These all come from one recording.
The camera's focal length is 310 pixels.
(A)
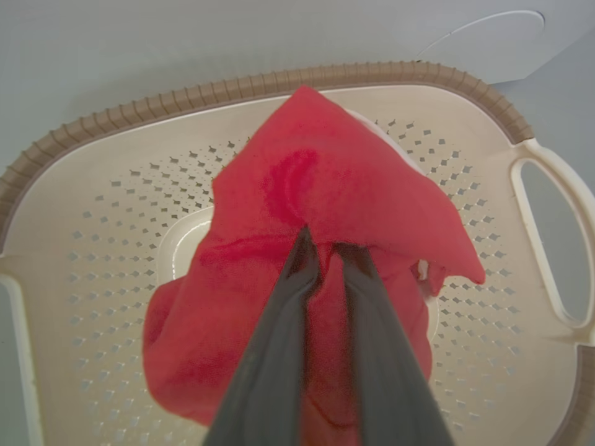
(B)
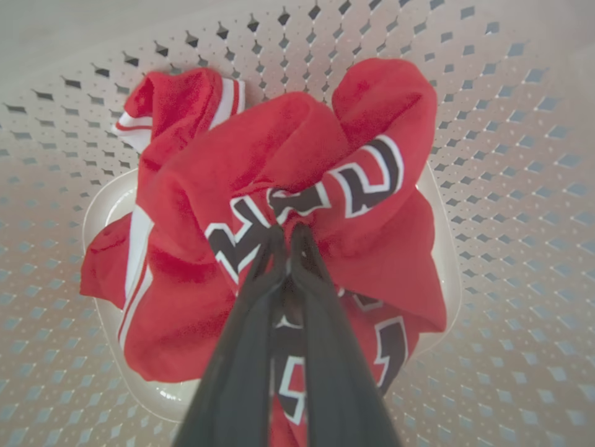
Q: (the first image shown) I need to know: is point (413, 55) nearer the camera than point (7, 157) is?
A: Yes.
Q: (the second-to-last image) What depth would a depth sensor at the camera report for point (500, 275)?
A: Approximately 21.4 centimeters.
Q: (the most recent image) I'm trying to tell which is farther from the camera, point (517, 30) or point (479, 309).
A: Point (479, 309).
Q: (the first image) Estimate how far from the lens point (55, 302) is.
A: Approximately 18.2 centimeters.
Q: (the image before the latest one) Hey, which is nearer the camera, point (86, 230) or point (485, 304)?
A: Point (86, 230).
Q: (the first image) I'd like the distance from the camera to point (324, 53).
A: Approximately 19.7 centimeters.
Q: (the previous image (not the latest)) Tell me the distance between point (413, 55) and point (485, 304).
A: Approximately 20.5 centimeters.
